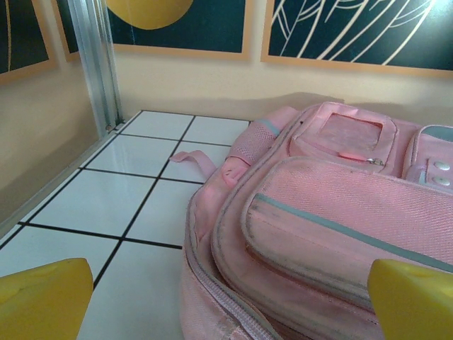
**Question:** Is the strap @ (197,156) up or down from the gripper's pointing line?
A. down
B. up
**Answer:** A

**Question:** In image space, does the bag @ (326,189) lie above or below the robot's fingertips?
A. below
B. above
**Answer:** B

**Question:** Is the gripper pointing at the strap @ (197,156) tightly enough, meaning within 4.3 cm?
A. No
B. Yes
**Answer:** A

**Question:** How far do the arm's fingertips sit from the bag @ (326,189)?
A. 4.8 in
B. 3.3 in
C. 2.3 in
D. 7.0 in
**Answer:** D

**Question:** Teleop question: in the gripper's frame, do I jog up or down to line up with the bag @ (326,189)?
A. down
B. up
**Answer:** A

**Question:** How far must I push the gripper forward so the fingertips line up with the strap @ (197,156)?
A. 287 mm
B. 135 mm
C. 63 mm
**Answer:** A

